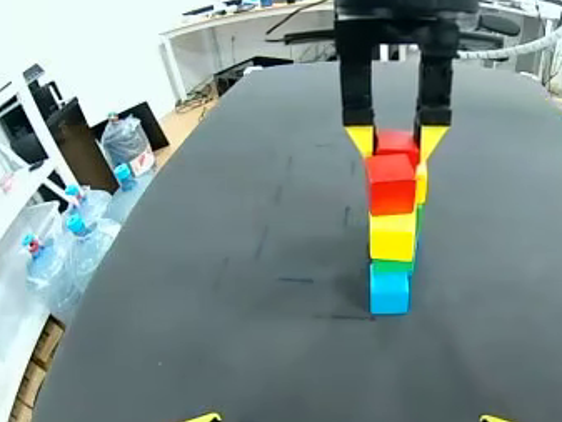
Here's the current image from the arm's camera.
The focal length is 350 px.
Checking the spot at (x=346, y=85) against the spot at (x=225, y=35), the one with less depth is the spot at (x=346, y=85).
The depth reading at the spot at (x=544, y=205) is 32.6 cm.
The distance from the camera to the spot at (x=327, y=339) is 26.4 cm.
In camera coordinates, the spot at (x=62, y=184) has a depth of 148.4 cm.
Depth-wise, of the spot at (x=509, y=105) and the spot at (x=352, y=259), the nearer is the spot at (x=352, y=259).
